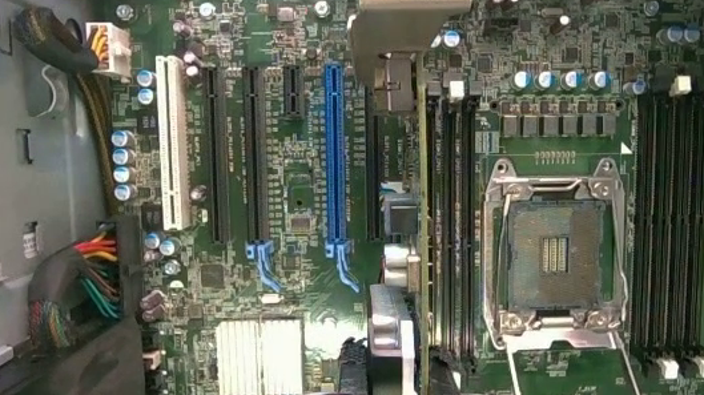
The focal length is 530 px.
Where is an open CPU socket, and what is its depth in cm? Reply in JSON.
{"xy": [558, 256], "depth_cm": 28.0}
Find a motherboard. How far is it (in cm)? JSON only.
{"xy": [289, 210], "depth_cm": 27.6}
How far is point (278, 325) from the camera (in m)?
0.278
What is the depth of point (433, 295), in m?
0.280
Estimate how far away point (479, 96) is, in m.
0.257
